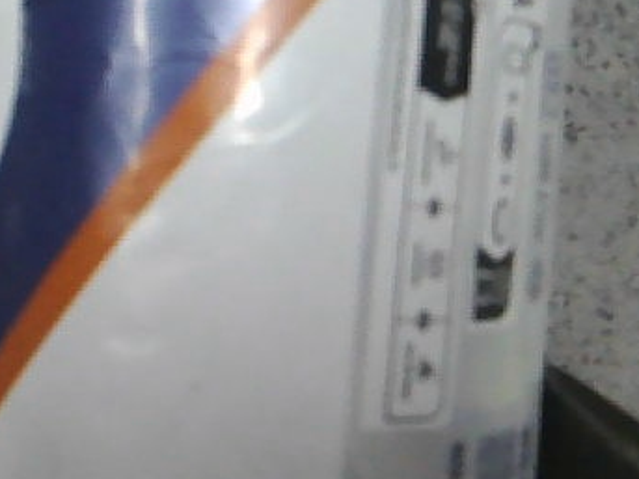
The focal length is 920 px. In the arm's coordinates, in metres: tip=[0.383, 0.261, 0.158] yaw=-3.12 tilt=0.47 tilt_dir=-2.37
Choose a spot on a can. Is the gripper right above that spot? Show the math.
Can: pixel (250, 127)
Going straight down, the gripper lands at: (207, 446)
Error right in the image ~ -0.010 m (as if seen from straight overhead; perspective puts the point's pixel right of the landing spot)
Error up in the image ~ 0.039 m
Image right, in the arm's axes = (cos(yaw), sin(yaw)) = (cos(-3.12), sin(-3.12)) = (-1.000, -0.022)
Image up, in the arm's axes = (-sin(yaw), cos(yaw)) = (0.022, -1.000)
Move = error right * image right + error up * image up = -0.010 * (-1.000, -0.022) + 0.039 * (0.022, -1.000) = (0.011, -0.039) m
New position = tip + move = (0.383, 0.261) + (0.011, -0.039) = (0.394, 0.222) m
Length of the move = sqrt(0.011**2 + (-0.039)**2) = 0.041 m
Lined up (within 0.02 m)? 0.041 >= 0.02, so no
